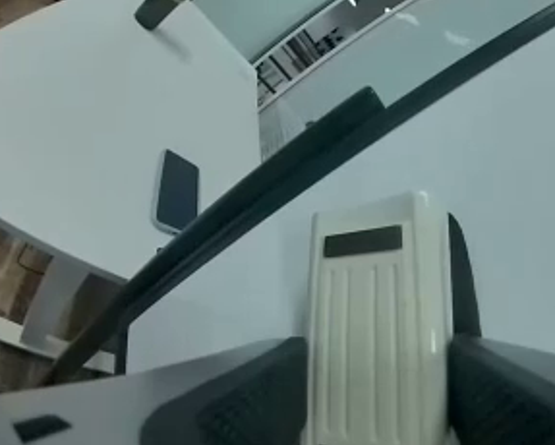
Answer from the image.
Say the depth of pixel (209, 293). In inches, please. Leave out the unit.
9
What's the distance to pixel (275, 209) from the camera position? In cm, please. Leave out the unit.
20
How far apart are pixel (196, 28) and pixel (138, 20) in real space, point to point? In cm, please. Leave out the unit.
36
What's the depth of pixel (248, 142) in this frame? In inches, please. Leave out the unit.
32
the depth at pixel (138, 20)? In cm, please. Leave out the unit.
66
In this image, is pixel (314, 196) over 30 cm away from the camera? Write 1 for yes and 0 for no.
0
